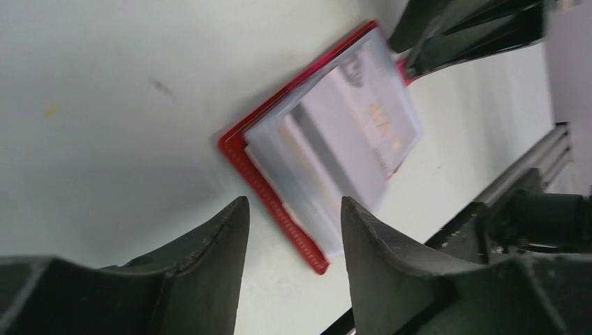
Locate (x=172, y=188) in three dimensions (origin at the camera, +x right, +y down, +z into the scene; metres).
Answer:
(-0.059, 0.010, 0.141)

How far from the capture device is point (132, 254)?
131 mm

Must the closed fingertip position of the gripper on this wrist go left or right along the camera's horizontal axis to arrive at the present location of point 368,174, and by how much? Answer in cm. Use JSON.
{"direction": "right", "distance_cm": 4.8}

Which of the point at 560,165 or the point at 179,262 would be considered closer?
the point at 179,262

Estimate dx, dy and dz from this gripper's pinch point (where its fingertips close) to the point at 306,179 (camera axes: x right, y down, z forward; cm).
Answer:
(0.7, -1.2, 1.5)

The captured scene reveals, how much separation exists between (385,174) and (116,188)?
165 millimetres

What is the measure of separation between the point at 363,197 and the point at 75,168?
0.489 ft

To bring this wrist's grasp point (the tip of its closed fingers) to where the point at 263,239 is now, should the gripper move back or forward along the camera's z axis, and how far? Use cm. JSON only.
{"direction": "forward", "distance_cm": 2.1}

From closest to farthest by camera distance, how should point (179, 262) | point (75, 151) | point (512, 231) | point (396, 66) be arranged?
point (179, 262)
point (75, 151)
point (396, 66)
point (512, 231)

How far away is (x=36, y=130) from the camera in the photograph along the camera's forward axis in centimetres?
11.3

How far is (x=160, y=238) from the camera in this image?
5.41 inches

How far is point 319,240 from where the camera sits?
0.180 meters

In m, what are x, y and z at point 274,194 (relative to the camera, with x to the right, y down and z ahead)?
(-0.013, 0.014, 0.168)

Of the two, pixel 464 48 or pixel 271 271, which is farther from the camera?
pixel 464 48

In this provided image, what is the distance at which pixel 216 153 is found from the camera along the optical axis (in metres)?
0.155

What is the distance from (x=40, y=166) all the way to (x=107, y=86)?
0.133 feet

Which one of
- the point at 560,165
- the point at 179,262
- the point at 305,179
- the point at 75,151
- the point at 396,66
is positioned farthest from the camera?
the point at 560,165

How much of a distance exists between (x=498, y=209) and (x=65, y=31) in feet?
1.333

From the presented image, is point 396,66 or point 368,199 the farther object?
point 396,66

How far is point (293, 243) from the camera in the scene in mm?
177

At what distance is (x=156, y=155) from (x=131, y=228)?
0.111ft

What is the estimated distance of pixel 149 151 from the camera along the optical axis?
136mm

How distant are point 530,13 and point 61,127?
0.246 m

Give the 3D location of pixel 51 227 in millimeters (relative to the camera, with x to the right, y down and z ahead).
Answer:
(-95, 23, 115)

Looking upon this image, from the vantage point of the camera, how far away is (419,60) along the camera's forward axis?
0.662ft

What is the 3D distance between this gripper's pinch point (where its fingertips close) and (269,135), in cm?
3.7

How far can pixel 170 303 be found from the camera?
0.186ft
